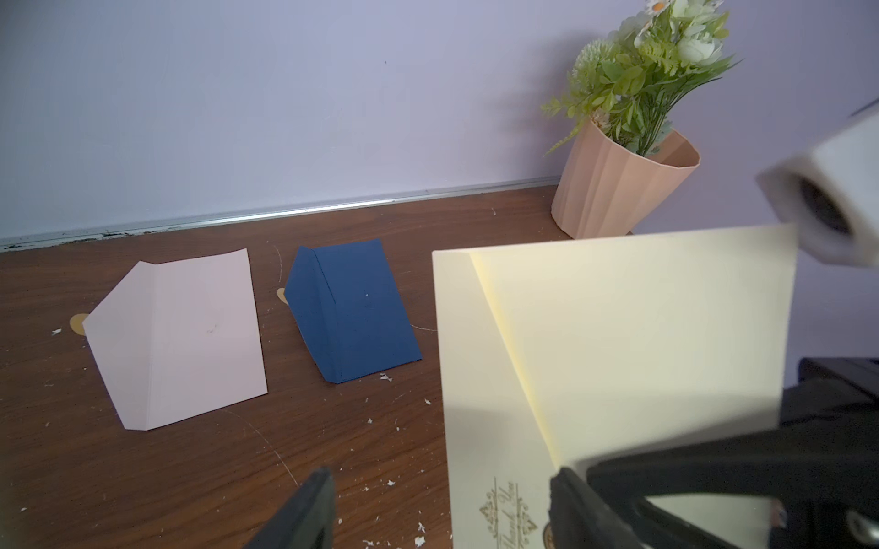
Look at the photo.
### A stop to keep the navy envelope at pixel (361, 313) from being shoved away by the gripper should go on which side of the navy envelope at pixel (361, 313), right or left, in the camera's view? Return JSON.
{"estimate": "left"}

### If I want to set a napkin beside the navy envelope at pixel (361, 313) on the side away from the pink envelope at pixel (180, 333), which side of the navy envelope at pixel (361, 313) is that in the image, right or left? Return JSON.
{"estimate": "right"}

